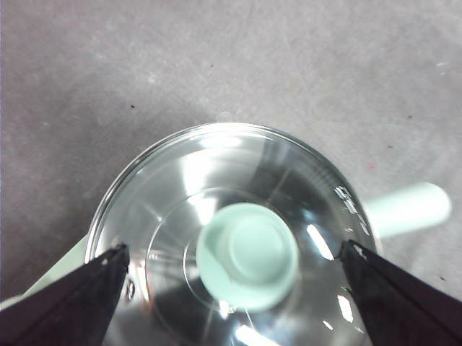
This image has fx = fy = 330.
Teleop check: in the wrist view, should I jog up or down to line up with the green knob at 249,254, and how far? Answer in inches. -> down: 0.3
